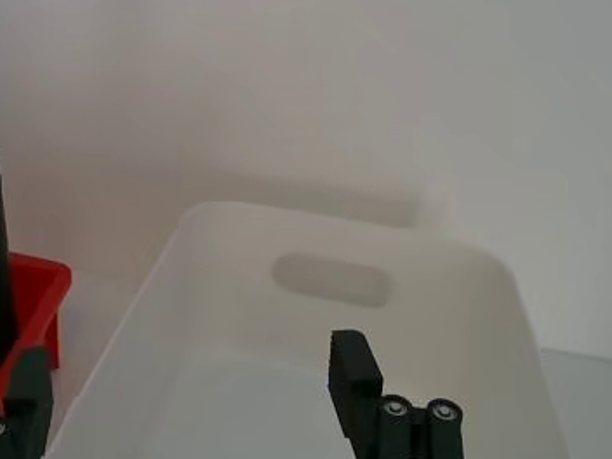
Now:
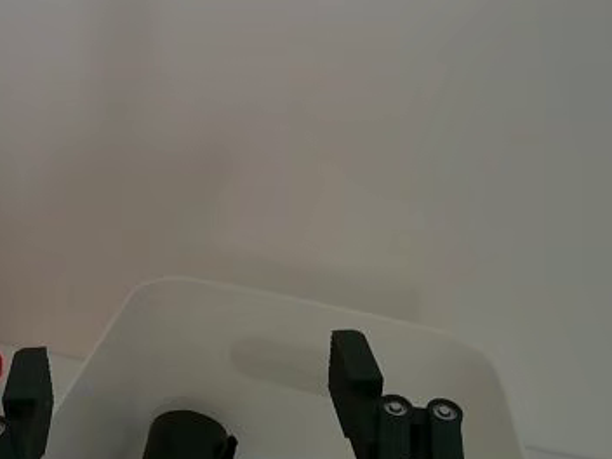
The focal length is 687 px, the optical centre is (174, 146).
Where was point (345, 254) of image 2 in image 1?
[374, 182]
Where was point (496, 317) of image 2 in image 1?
[511, 236]
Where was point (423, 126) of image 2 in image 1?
[445, 62]
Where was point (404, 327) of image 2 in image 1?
[426, 240]
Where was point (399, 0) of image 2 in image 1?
out of view
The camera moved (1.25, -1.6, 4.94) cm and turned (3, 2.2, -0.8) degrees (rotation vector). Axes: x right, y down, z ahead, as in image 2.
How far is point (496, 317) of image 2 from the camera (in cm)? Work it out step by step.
Same point in image 1: (511, 236)
Lens distortion: small
With the camera's turn undone = (511, 236) rotated by (-3, -2.2, 0.8) degrees = (480, 275)
Shift in y = 275 - 317 = -42 px
Pixels from centre = 275 - 146 = 129 px
Depth = (focal length · move down - pixels from centre · move ahead) / shift = (687 · (-1.6) - 129 · 4.94) / (-42) = (-1099.2 - 637.26) / (-42) = -1736.46 / (-42) = 41.3 cm
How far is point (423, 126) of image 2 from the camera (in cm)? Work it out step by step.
Same point in image 1: (445, 62)
Lens distortion: small
With the camera's turn undone = (445, 62) rotated by (-3, -2.2, 0.8) degrees = (415, 103)
Shift in y = 103 - 126 = -23 px
Pixels from centre = 103 - 146 = -43 px
Depth = (focal length · move down - pixels from centre · move ahead) / shift = (687 · (-1.6) - (-43) · 4.94) / (-23) = (-1099.2 - (-212.42)) / (-23) = -886.78 / (-23) = 38.6 cm
